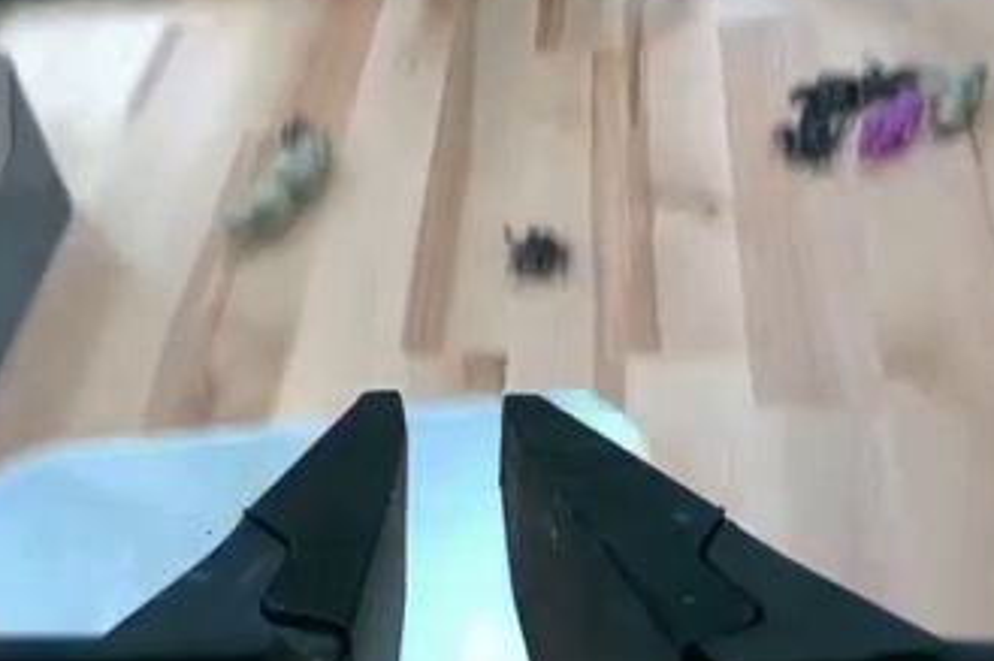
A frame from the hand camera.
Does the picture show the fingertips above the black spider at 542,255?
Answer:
no
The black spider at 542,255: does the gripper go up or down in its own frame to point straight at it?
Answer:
down
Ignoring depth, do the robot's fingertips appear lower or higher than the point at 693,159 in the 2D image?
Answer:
lower
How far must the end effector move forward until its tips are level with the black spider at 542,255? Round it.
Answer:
roughly 28 cm
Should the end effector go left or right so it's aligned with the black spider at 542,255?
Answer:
right
